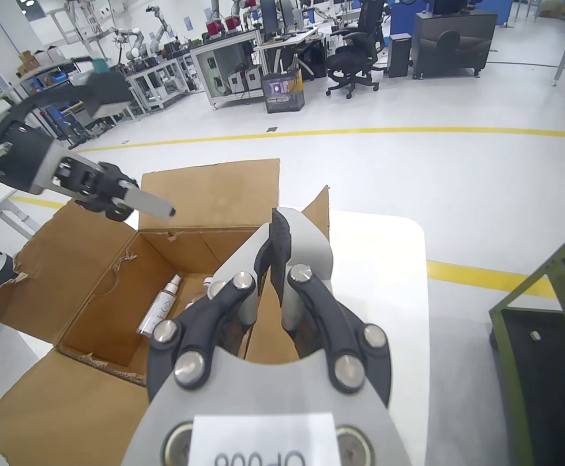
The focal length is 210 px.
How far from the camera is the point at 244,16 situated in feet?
9.354

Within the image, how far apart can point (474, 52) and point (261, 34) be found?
8.549ft

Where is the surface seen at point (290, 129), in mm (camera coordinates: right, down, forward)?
(156, -1086, 2369)

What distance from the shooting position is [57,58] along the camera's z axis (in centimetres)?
389.8

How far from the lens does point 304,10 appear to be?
12.840ft

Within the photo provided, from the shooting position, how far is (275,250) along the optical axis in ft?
0.370

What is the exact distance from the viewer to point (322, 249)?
98mm

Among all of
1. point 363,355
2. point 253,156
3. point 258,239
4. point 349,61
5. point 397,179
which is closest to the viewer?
point 363,355

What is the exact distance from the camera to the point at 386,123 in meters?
2.034

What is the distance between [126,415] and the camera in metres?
0.199

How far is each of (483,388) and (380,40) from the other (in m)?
3.585

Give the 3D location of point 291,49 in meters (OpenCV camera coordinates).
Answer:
(0.202, -2.367, 2.730)

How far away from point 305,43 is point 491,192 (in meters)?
3.170

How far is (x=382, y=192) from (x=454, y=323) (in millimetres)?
876

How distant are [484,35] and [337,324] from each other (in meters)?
3.777

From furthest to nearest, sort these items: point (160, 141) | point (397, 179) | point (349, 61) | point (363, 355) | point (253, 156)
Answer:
point (160, 141) > point (349, 61) > point (253, 156) > point (397, 179) > point (363, 355)

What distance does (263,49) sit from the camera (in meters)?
2.617

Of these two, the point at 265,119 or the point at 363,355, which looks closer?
the point at 363,355

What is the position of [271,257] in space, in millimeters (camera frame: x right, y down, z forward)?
(-3, 18, 116)

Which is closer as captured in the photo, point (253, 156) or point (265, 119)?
point (253, 156)

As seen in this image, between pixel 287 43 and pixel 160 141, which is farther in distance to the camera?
pixel 160 141

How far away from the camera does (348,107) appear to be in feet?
8.044

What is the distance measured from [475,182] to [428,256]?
2.393ft
